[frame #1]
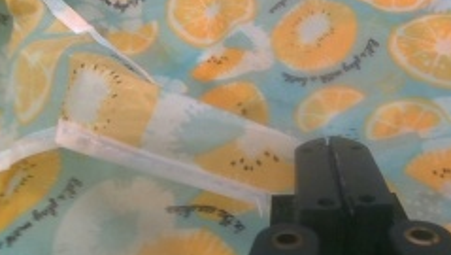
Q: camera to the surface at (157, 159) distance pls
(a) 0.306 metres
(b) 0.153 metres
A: b
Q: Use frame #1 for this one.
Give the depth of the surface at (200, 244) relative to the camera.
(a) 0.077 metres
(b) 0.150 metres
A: b
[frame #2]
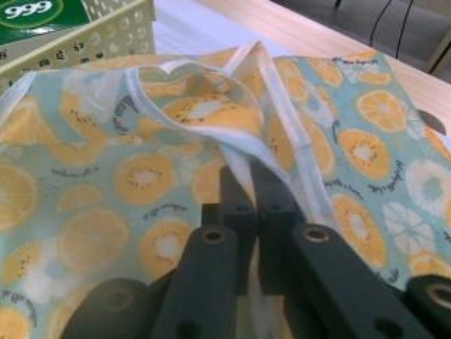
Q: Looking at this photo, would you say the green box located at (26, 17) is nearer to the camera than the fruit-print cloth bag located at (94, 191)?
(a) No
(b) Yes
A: a
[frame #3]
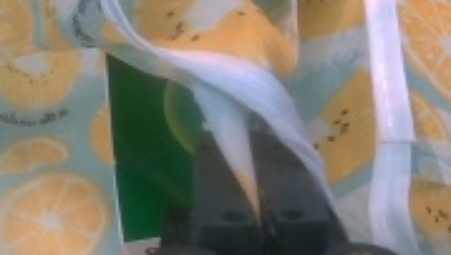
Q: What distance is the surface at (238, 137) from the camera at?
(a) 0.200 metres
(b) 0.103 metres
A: b
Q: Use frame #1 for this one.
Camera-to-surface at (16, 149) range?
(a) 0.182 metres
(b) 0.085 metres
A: a
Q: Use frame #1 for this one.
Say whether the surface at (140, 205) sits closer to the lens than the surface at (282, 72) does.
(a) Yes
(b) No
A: a
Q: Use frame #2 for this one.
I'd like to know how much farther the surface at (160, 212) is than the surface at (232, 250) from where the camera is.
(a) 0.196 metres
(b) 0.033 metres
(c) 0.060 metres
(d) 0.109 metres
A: d
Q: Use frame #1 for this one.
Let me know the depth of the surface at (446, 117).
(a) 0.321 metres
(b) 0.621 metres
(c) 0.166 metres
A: c
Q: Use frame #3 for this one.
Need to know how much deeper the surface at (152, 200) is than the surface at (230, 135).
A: 0.023 metres.
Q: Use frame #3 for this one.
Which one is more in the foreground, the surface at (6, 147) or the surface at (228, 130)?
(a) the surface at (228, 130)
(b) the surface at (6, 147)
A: a
